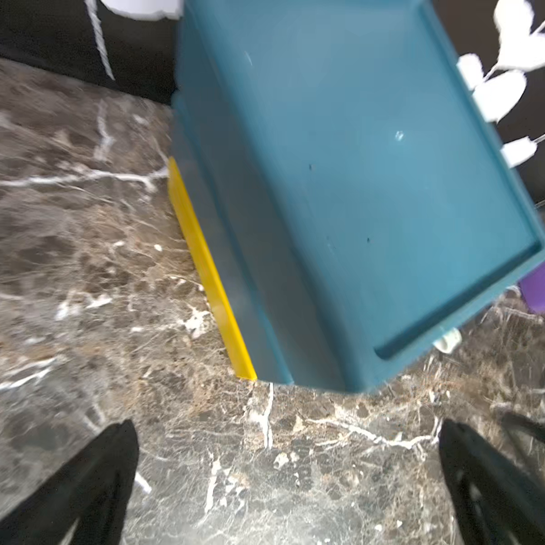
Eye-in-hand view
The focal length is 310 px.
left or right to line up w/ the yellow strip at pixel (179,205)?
Left
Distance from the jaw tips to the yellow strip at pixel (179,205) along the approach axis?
About 229 mm
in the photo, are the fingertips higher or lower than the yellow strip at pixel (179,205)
Lower
